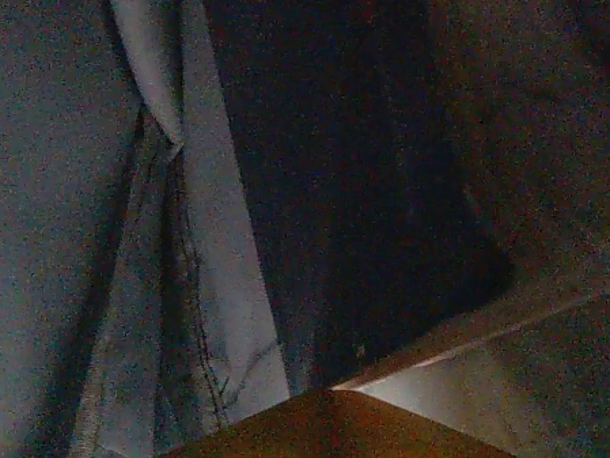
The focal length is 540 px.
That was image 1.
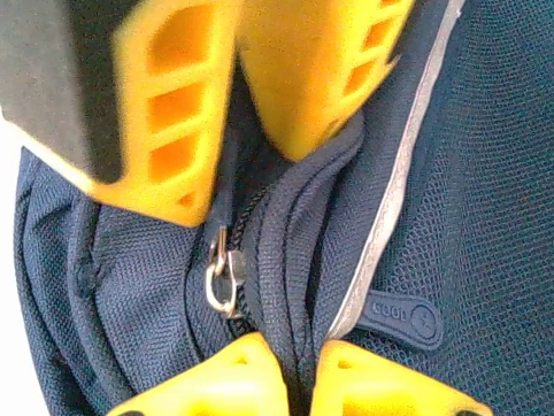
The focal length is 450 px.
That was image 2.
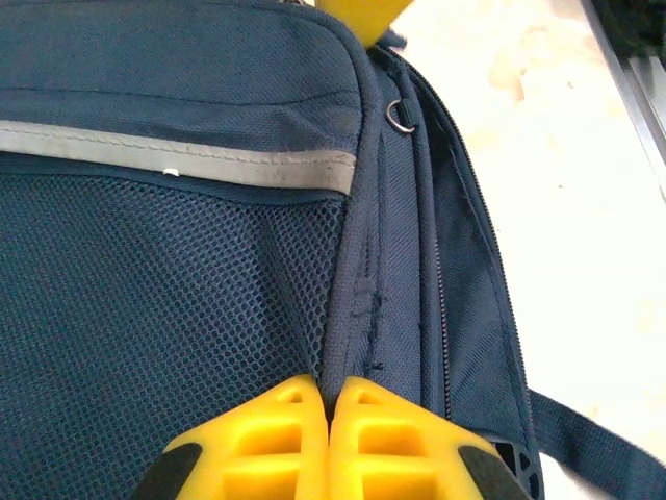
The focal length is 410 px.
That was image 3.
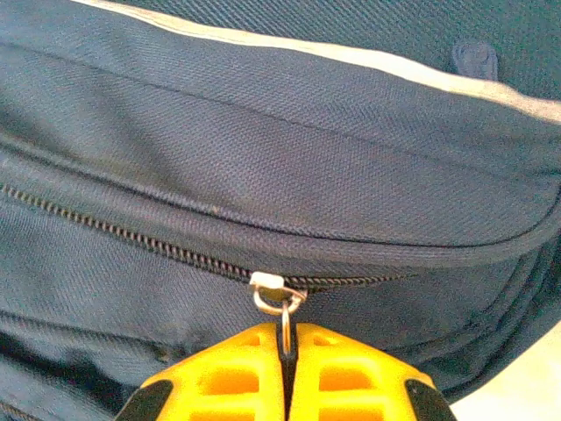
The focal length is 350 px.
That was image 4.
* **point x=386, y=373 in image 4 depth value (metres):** 0.066
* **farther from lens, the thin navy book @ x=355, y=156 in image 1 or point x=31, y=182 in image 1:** point x=31, y=182 in image 1
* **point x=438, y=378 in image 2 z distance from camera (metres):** 0.114
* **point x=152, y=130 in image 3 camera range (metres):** 0.114
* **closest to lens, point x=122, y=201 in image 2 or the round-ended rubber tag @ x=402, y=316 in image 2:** point x=122, y=201 in image 2
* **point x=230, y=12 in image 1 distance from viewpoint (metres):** 0.181
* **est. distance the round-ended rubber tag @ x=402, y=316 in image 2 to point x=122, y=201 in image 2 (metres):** 0.073
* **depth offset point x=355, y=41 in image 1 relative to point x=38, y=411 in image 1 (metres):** -0.055
